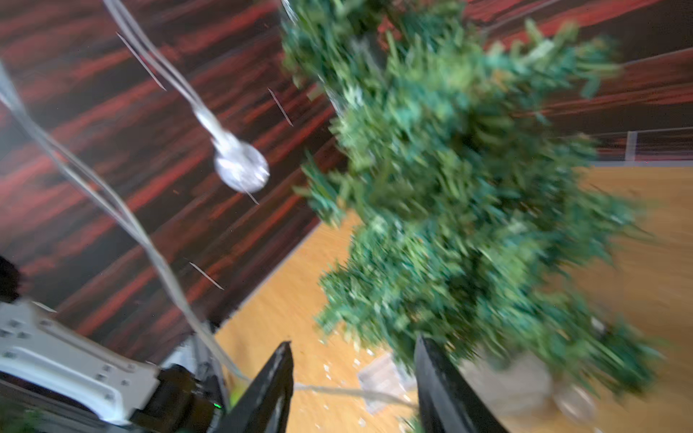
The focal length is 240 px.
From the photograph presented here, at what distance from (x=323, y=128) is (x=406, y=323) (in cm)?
79.7

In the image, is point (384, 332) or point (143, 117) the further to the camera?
point (143, 117)

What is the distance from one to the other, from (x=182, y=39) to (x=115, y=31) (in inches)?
4.75

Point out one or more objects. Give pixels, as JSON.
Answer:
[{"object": "string lights", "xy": [240, 165]}]

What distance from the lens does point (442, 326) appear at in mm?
150

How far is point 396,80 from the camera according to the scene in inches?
4.28

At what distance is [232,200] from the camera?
70.7 cm

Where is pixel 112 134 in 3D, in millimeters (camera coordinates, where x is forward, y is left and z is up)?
(538, 533, 166)

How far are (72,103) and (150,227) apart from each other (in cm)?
27.5

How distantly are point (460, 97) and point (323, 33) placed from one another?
74 mm

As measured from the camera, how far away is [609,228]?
0.382ft

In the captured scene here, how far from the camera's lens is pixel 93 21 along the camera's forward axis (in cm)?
49.8

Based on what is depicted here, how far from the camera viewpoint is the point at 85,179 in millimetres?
524

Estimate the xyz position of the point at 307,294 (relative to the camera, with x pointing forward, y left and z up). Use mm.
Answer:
(576, 102, -176)

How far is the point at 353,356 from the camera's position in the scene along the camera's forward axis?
0.404 meters

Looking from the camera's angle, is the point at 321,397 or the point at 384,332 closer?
the point at 384,332

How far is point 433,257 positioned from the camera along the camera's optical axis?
0.457ft

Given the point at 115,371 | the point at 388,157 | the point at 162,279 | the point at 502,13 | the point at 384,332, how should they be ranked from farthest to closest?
the point at 162,279 → the point at 502,13 → the point at 115,371 → the point at 384,332 → the point at 388,157
